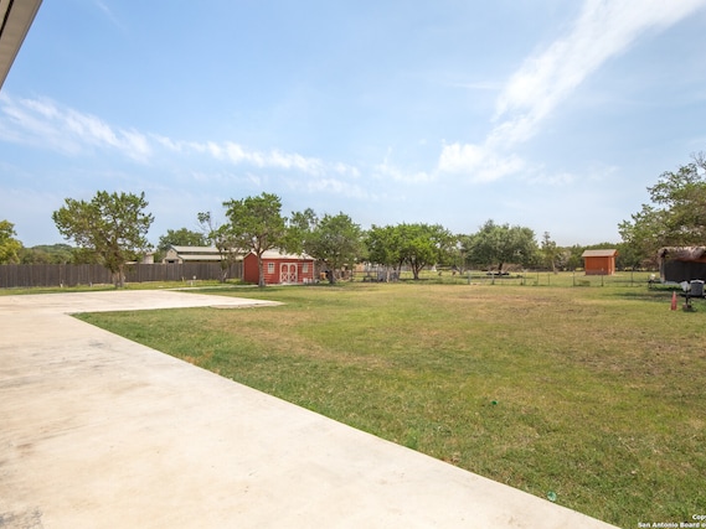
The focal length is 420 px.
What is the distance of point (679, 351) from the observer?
770 cm

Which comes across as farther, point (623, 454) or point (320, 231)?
point (320, 231)

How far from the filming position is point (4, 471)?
291 centimetres

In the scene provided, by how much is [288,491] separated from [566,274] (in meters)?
58.6

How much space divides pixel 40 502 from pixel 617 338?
32.7 ft

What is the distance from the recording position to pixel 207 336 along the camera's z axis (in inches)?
366

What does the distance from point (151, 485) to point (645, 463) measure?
369 centimetres

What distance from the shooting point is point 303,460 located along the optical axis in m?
3.12

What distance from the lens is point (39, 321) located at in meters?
11.3

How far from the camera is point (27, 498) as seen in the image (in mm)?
2556

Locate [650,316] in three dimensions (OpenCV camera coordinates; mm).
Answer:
(8950, 1565, 12665)

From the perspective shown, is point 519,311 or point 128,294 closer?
point 519,311

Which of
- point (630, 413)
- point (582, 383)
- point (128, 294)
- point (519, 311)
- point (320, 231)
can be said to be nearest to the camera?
point (630, 413)

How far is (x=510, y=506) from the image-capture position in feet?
8.42

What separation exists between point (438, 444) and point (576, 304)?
1536 centimetres

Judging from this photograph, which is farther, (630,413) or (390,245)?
(390,245)

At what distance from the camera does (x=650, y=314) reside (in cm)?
1326

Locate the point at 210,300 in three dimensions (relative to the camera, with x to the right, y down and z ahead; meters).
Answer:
(-6.56, 1.65, 19.04)

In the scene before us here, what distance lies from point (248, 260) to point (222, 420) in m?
33.3

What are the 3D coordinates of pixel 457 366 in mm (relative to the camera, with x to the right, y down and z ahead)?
(1635, 1598, 6578)

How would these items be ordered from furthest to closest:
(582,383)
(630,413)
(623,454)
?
(582,383), (630,413), (623,454)

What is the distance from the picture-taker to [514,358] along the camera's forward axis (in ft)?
23.3

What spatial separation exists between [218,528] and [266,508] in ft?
0.98
